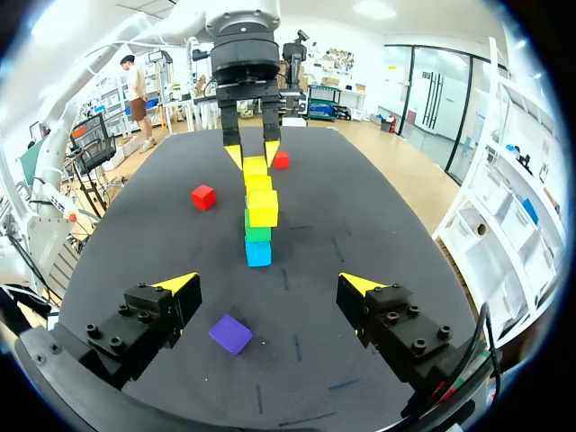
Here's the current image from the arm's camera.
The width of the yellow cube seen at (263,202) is 3.1 cm.
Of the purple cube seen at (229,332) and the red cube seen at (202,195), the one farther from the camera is the red cube.
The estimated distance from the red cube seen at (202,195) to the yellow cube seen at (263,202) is 15.2 cm.
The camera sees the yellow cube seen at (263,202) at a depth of 20.1 cm.
